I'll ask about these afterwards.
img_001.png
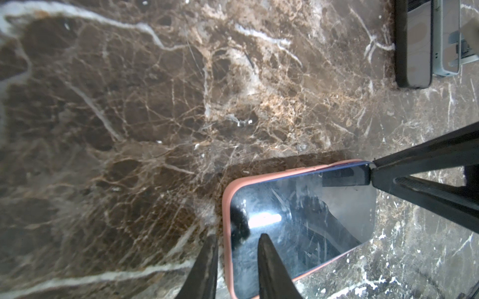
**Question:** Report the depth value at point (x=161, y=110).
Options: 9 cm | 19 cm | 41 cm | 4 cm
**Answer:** 9 cm

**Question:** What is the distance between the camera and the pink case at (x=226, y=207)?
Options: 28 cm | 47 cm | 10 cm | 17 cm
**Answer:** 10 cm

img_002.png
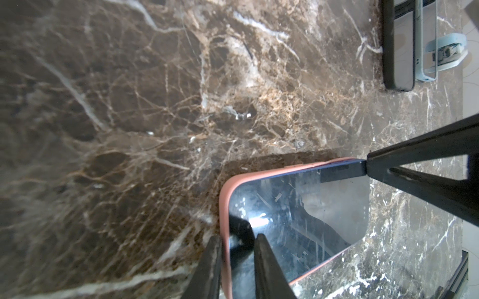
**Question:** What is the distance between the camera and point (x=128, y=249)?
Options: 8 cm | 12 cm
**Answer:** 8 cm

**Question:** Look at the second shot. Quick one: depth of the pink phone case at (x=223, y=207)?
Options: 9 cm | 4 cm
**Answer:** 9 cm

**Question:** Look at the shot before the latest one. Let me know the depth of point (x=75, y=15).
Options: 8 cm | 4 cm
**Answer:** 8 cm

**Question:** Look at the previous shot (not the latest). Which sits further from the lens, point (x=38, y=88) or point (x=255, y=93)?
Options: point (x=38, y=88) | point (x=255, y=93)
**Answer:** point (x=255, y=93)

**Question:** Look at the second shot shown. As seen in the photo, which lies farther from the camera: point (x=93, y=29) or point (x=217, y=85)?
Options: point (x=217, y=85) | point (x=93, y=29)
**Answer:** point (x=217, y=85)

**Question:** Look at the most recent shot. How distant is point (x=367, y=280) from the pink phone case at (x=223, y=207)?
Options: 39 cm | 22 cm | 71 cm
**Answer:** 22 cm

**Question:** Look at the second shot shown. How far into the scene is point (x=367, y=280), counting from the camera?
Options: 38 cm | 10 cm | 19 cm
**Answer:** 19 cm

